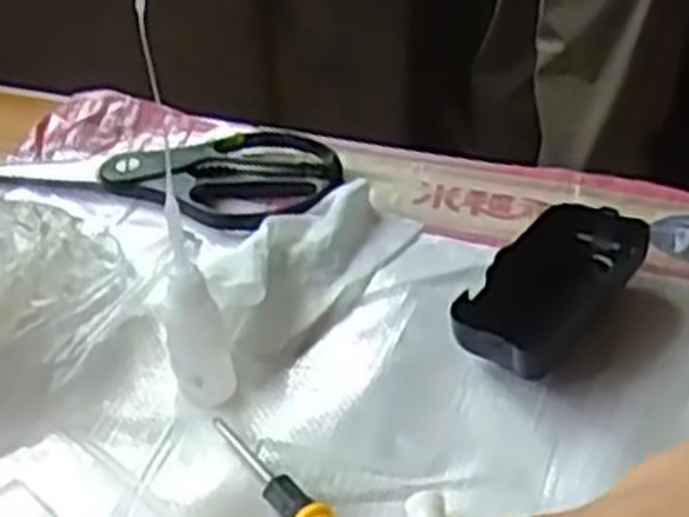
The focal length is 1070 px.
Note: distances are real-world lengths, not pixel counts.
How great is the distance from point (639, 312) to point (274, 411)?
17.7 centimetres

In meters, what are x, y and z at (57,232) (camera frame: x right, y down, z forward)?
(-0.131, -0.012, 0.481)

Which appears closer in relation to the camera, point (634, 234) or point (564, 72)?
point (634, 234)

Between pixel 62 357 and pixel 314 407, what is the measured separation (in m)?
0.109

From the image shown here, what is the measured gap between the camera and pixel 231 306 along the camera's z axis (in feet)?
1.560

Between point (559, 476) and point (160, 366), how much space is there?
183mm

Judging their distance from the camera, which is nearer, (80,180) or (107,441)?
(107,441)

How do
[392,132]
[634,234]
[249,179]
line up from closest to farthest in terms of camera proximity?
[634,234]
[249,179]
[392,132]

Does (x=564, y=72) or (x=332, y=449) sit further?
(x=564, y=72)

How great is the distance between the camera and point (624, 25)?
1355 mm

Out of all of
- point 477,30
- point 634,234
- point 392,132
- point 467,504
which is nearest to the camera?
point 467,504

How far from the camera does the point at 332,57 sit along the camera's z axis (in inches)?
61.02

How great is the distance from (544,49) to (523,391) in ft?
2.961

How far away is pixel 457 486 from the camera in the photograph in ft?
1.362

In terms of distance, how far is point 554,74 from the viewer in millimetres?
1314

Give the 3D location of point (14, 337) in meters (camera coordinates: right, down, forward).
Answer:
(-0.141, 0.034, 0.452)

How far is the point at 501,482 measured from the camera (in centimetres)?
41.4

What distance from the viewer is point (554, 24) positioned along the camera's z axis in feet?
4.139

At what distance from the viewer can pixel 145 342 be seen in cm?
50.3

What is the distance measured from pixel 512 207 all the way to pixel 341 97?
1.057 metres

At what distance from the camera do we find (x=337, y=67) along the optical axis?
1.556 metres

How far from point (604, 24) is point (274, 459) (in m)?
1.008

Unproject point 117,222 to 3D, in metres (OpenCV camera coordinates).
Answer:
(-0.123, -0.019, 0.576)
